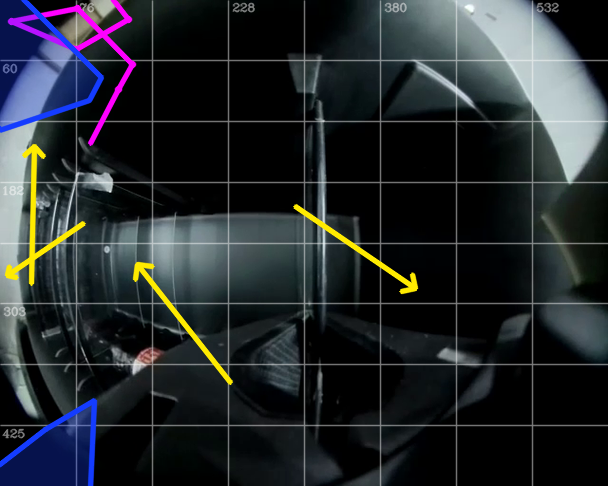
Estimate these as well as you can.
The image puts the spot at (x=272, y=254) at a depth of 28.3 centimeters.
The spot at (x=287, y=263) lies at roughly 28.5 centimeters from the camera.
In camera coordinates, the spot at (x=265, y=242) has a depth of 28.4 centimeters.
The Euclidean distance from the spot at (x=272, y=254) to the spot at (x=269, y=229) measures 5.3 centimeters.
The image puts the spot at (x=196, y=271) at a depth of 25.8 centimeters.
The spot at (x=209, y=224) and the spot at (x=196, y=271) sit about 10.5 centimeters from each other.
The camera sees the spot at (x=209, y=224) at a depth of 26.9 centimeters.
